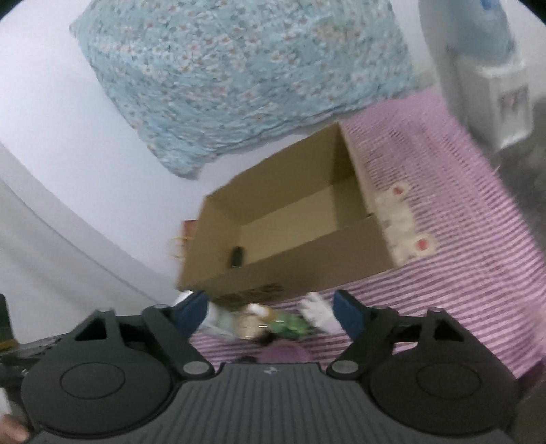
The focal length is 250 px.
In this picture, how far from the camera is pixel <338, 151>, in mm? Return JSON.
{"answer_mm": 399}

How much further away from here is pixel <431, 186> than pixel <90, 332>, in mm? Return JSON.
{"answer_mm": 261}

closest to cam between pixel <365, 297> and pixel <148, 182>? Return JSON.
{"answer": "pixel <365, 297>"}

Pixel <431, 186> and pixel <178, 231>: distance, in mm? Return JSON.
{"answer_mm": 1016}

Guess how far pixel <178, 231> is from the lens. Measure in mm. Return JSON.
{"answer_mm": 1099}

